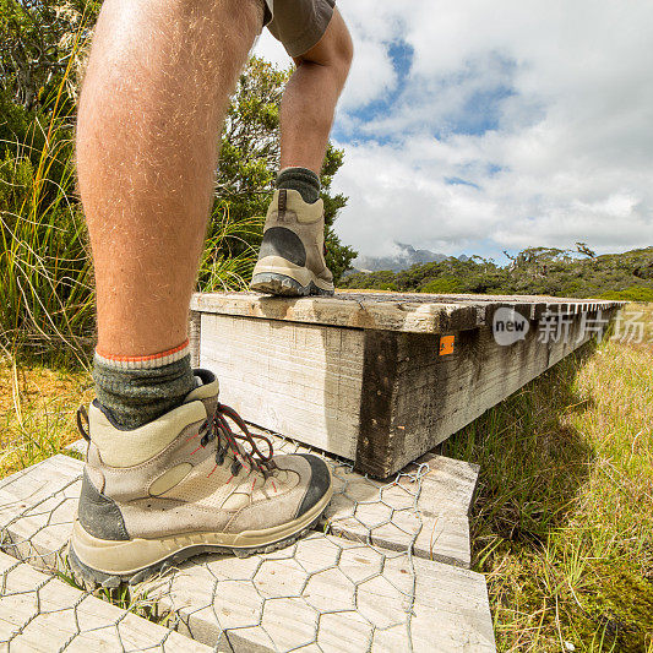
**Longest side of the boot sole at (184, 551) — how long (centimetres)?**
29.5 cm

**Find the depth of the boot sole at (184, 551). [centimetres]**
58.8 cm

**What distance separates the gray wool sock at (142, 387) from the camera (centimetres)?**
53.6 cm

